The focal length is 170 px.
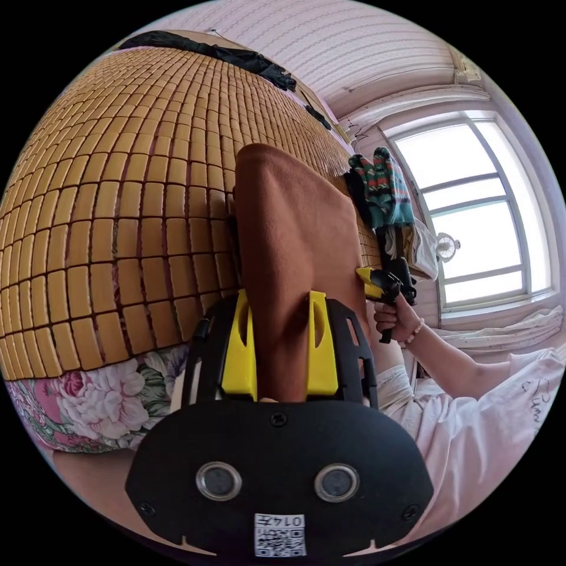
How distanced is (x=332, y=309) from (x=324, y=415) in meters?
0.065

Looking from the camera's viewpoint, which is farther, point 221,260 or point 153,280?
point 221,260

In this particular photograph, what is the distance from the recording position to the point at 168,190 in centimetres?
13.0

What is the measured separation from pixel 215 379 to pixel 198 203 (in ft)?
0.579

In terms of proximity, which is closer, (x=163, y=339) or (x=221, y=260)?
(x=163, y=339)

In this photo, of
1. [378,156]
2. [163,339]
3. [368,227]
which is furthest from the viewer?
[368,227]

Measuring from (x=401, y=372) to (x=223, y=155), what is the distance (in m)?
0.572

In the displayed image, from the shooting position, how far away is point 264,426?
0.141ft

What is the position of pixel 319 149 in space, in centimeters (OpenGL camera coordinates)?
(12.4, 49.3, -45.7)

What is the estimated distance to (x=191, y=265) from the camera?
5.78 inches

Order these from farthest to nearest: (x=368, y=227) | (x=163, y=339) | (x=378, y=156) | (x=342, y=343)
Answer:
(x=368, y=227) → (x=378, y=156) → (x=163, y=339) → (x=342, y=343)

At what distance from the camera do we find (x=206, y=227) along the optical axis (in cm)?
16.1

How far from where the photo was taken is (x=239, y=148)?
20.9 cm

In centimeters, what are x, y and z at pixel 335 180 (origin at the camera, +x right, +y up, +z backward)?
(17.8, 38.1, -49.3)

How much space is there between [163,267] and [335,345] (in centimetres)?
15.2

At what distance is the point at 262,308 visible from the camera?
0.340ft

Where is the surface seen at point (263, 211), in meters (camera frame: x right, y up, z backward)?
(-0.014, 0.054, -0.107)

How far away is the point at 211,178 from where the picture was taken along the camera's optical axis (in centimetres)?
17.0

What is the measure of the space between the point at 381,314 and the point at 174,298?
343 mm

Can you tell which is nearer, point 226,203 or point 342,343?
point 342,343

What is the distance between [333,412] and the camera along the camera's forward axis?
4.7cm

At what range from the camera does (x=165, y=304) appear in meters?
0.125

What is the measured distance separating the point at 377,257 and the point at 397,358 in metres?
0.498
